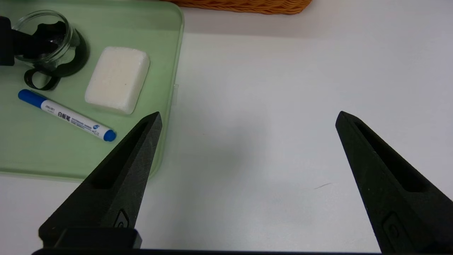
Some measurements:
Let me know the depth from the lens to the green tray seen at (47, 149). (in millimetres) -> 296 mm
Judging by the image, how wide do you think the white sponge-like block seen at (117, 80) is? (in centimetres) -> 6.3 cm
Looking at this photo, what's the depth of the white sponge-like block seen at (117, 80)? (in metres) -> 0.289 m
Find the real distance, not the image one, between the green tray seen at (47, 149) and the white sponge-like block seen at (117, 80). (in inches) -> 5.1 in
